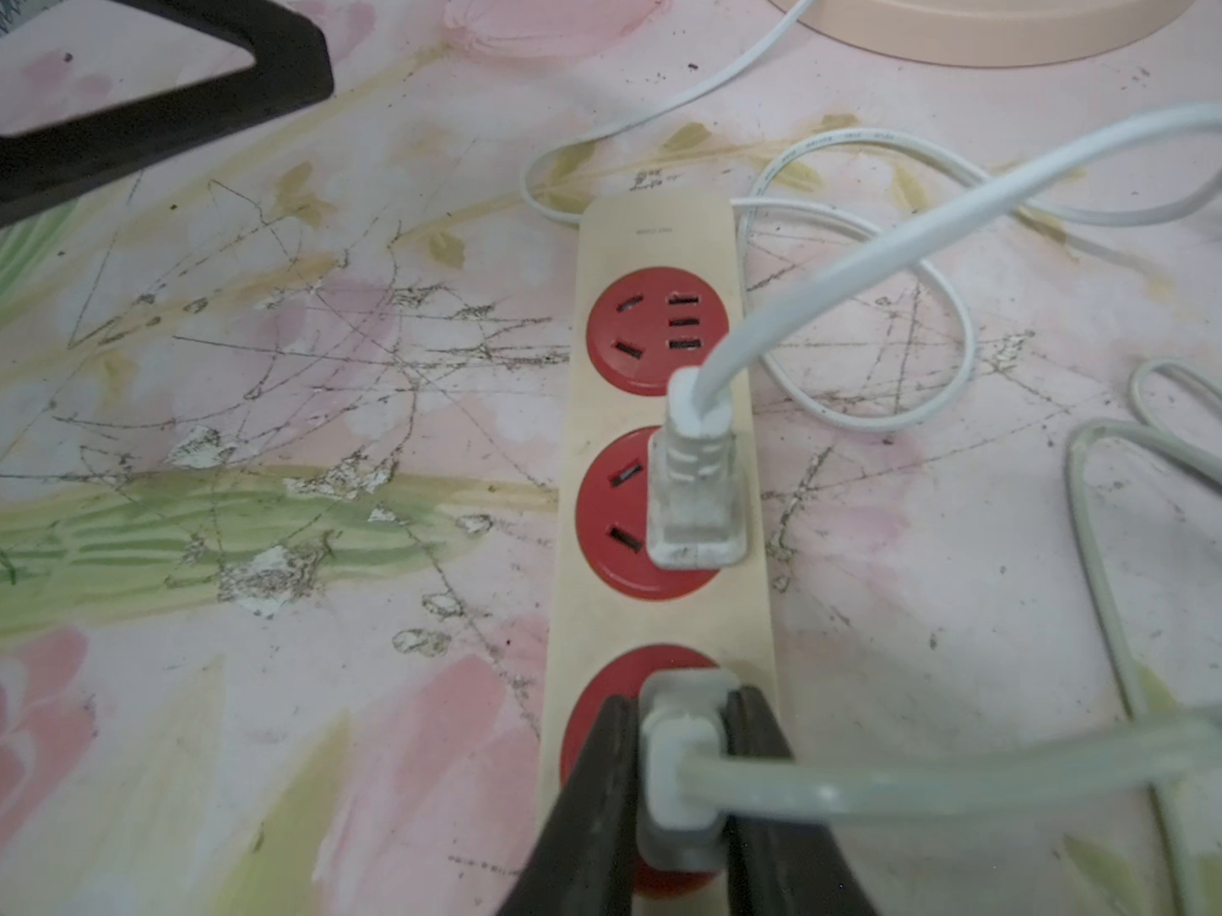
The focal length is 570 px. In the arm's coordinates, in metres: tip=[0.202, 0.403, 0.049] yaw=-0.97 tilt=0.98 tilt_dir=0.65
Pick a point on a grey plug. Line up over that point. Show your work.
Grey plug: pixel (682, 788)
Where the gripper would land: (677, 721)
Offset right in the picture: about 0.002 m
Offset up in the picture: about -0.008 m
Picture right, in the arm's axes = (cos(yaw), sin(yaw)) = (cos(-0.97), sin(-0.97)) = (0.565, -0.825)
Picture up, in the arm's axes = (-sin(yaw), cos(yaw)) = (0.825, 0.565)
Move = offset right * picture right + offset up * picture up = 0.002 * (0.565, -0.825) + (-0.008) * (0.825, 0.565) = (-0.005, -0.006) m
New position = tip + move = (0.202, 0.403) + (-0.005, -0.006) = (0.197, 0.397) m
Distance to move = sqrt((-0.005)^2 + (-0.006)^2) = 0.008 m
Lined up before the move (within 0.02 m)? 0.008 < 0.02, so yes
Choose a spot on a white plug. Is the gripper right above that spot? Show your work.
White plug: pixel (695, 482)
Where the gripper would land: (677, 721)
Offset right in the picture: about 0.004 m
Offset up in the picture: about 0.032 m
Picture right, in the arm's axes = (cos(yaw), sin(yaw)) = (cos(-0.97), sin(-0.97)) = (0.565, -0.825)
Picture up, in the arm's axes = (-sin(yaw), cos(yaw)) = (0.825, 0.565)
Move = offset right * picture right + offset up * picture up = 0.004 * (0.565, -0.825) + 0.032 * (0.825, 0.565) = (0.029, 0.015) m
New position = tip + move = (0.202, 0.403) + (0.029, 0.015) = (0.231, 0.418) m
Distance to move = sqrt(0.029^2 + 0.015^2) = 0.033 m
Lined up (within 0.02 m)? 0.033 >= 0.02, so no
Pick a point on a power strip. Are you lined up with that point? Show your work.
Power strip: pixel (657, 241)
Where the gripper would land: (677, 721)
Offset right in the picture: about -0.007 m
Offset up in the picture: about 0.113 m
Picture right, in the arm's axes = (cos(yaw), sin(yaw)) = (cos(-0.97), sin(-0.97)) = (0.565, -0.825)
Picture up, in the arm's axes = (-sin(yaw), cos(yaw)) = (0.825, 0.565)
Move = offset right * picture right + offset up * picture up = -0.007 * (0.565, -0.825) + 0.113 * (0.825, 0.565) = (0.089, 0.070) m
New position = tip + move = (0.202, 0.403) + (0.089, 0.070) = (0.291, 0.473) m
Distance to move = sqrt(0.089^2 + 0.070^2) = 0.113 m
Lined up (within 0.02 m)? 0.113 >= 0.02, so no
